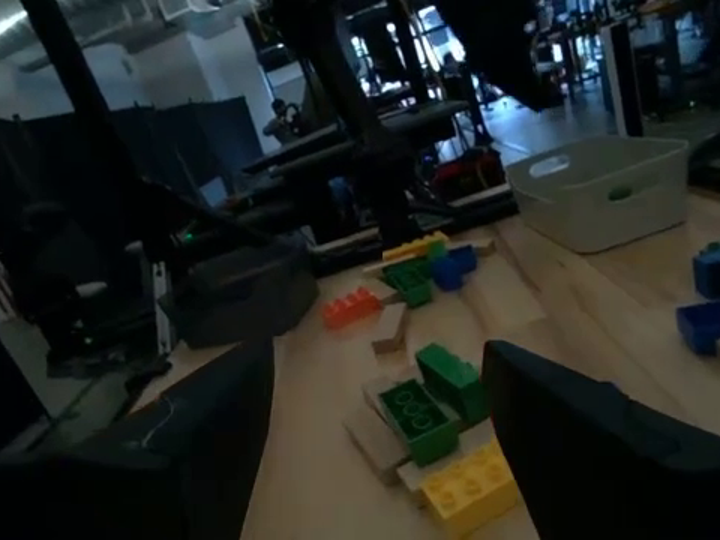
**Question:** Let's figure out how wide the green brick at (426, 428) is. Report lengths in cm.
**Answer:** 3.0 cm

